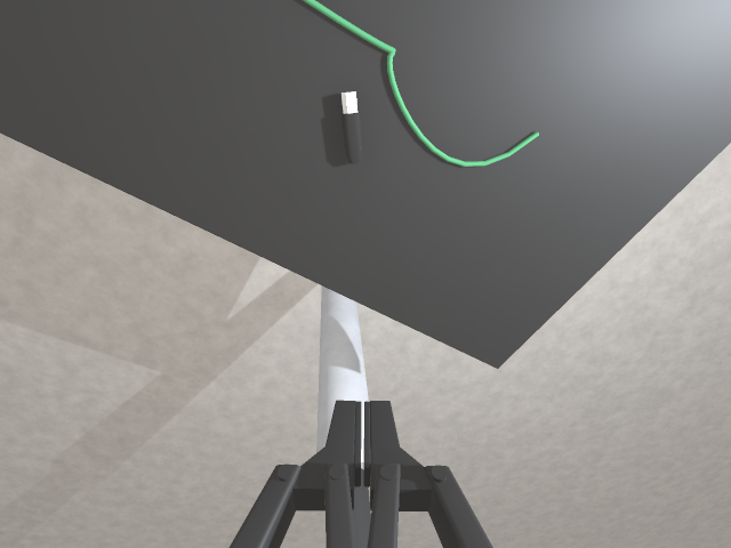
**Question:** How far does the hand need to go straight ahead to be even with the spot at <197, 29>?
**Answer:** 21 cm.

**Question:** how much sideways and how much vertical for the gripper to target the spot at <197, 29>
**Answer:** Left 12 cm, up 15 cm.

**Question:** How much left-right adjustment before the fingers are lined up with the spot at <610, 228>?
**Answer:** Right 26 cm.

